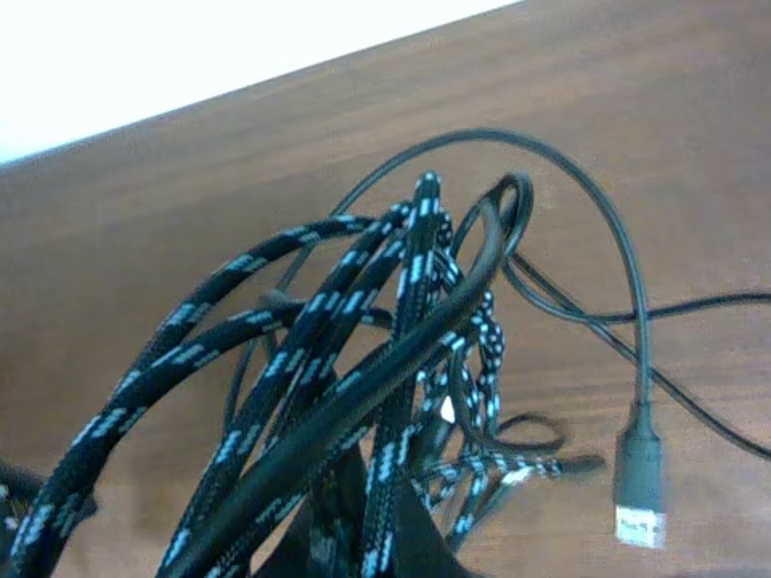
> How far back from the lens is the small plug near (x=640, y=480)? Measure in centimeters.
32.4 centimeters.
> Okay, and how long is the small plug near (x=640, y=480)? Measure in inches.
3.4 inches.
